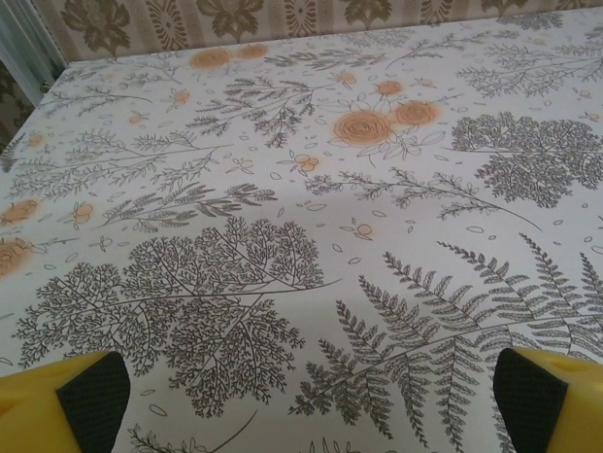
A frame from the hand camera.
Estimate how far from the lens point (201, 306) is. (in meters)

0.188 m.

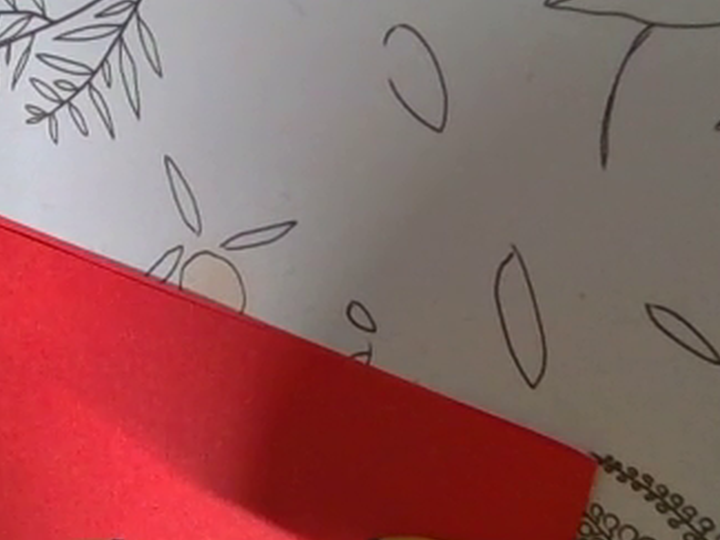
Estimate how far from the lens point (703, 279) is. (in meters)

0.076 m.

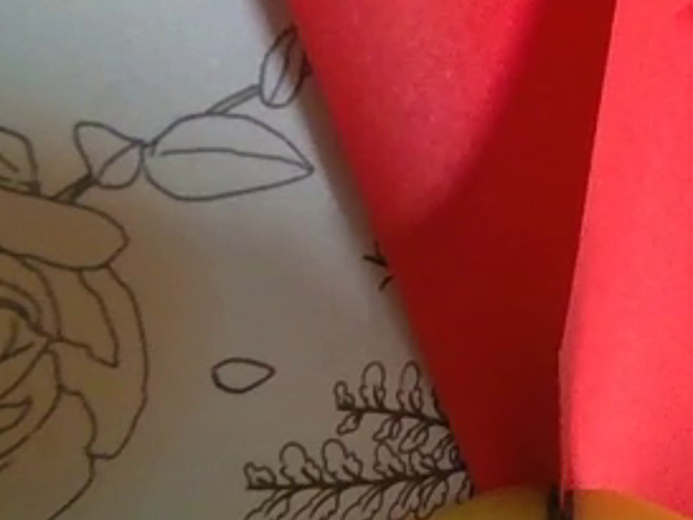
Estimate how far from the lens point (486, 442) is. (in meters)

0.088 m.

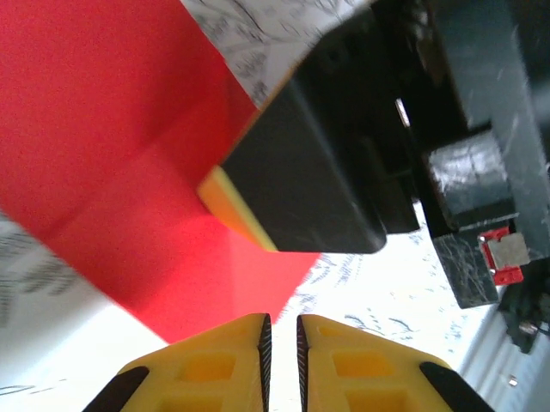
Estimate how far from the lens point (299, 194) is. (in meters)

0.098 m.

